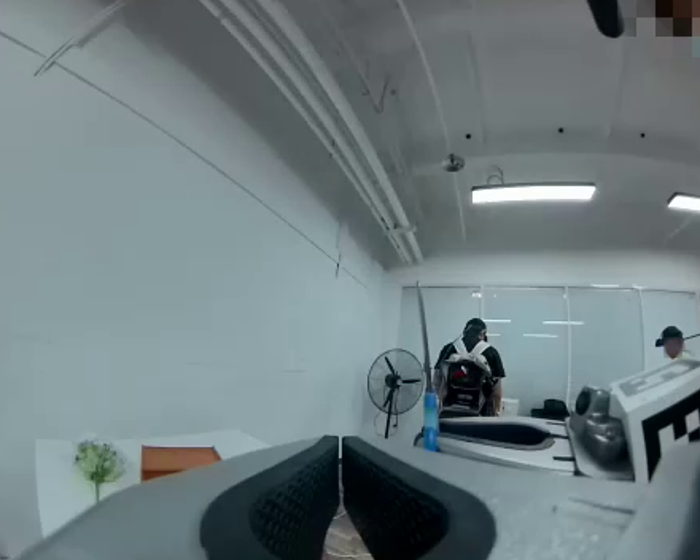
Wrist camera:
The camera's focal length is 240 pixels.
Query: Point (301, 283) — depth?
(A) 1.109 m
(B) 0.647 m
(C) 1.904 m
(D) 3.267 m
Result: C
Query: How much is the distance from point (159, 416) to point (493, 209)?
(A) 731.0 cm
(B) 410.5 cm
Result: B
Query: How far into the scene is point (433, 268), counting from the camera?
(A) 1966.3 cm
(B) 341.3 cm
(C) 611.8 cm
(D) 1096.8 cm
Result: B
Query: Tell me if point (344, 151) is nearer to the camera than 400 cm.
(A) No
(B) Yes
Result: B
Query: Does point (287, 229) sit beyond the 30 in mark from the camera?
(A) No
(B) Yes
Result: B
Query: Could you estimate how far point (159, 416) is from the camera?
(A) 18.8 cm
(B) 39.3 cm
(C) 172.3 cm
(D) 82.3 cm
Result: D
